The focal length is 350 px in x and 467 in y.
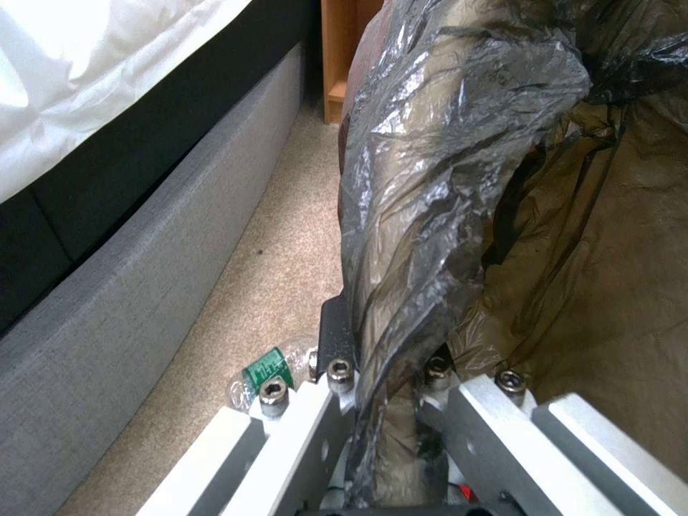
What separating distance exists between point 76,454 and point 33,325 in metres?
0.134

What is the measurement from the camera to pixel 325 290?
24.81 inches

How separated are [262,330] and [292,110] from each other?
50.0 cm

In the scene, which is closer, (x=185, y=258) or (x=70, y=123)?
(x=70, y=123)

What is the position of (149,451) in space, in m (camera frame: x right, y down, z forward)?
(-0.257, 0.192, 0.464)

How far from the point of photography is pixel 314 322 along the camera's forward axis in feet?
1.925

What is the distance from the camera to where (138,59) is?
38.0cm

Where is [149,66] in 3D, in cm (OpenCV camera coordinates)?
(-22.0, -16.6, 39.6)

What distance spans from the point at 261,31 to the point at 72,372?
518mm

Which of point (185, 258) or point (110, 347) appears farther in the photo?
point (185, 258)

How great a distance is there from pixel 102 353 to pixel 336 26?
82.0 cm

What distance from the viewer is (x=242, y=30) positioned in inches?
23.24

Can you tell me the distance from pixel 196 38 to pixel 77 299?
0.279m

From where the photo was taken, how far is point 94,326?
0.398m

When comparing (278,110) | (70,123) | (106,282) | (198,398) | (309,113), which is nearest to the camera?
(70,123)

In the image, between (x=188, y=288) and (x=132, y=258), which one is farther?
(x=188, y=288)

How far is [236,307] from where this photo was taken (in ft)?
1.986

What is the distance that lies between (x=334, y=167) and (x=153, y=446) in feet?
1.867

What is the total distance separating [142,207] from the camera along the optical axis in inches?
18.85

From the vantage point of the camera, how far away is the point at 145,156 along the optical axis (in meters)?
0.466

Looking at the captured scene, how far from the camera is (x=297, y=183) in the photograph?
810 mm

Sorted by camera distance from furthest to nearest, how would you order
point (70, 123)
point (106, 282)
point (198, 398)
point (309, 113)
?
point (309, 113)
point (198, 398)
point (106, 282)
point (70, 123)

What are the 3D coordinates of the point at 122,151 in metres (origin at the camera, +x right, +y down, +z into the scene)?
(-0.271, -0.101, 0.429)
